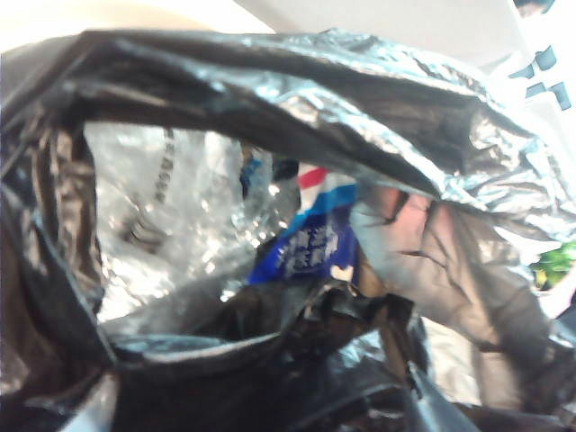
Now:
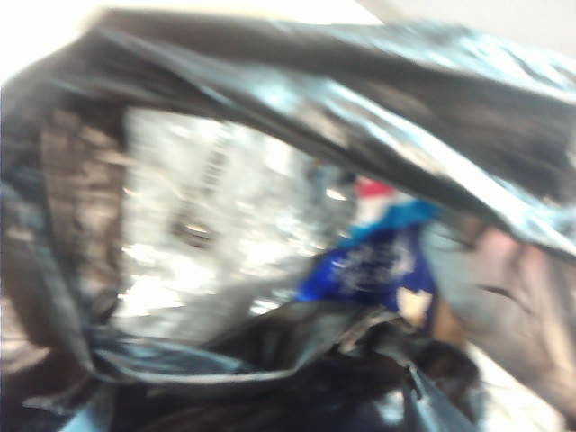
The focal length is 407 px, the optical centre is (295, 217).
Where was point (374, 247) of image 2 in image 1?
[308, 232]
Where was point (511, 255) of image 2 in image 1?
[425, 222]
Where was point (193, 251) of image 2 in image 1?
[148, 255]
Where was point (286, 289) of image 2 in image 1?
[237, 279]
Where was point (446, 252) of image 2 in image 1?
[371, 227]
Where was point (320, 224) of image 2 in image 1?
[261, 217]
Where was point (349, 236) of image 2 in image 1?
[287, 224]
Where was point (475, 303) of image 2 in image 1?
[399, 267]
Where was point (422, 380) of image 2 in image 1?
on the gripper
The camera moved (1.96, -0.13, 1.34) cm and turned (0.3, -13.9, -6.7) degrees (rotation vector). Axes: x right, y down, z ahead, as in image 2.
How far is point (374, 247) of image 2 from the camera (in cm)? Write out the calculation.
Match in image 1: (308, 232)
Lens distortion: small
Corrected for the turn = (308, 232) rotated by (-0.3, 13.9, 6.7) degrees = (407, 242)
Parallax in x = 407 − 374 = 33 px
Pixels from centre = 407 − 295 = 112 px
Depth = (focal length × move right − pixels from centre × move ahead) / parallax = (407 × 1.96 − 112 × 1.34) / 33 = (797.72 − 150.08) / 33 = 647.64 / 33 = 19.6 cm
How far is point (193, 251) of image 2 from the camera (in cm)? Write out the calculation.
Match in image 1: (148, 255)
Lens distortion: small
Corrected for the turn = (148, 255) rotated by (-0.3, 13.9, 6.7) degrees = (249, 244)
Parallax in x = 249 − 193 = 56 px
Pixels from centre = 249 − 295 = -46 px
Depth = (focal length × move right − pixels from centre × move ahead) / parallax = (407 × 1.96 − (-46) × 1.34) / 56 = (797.72 − (-61.64)) / 56 = 859.36 / 56 = 15.3 cm
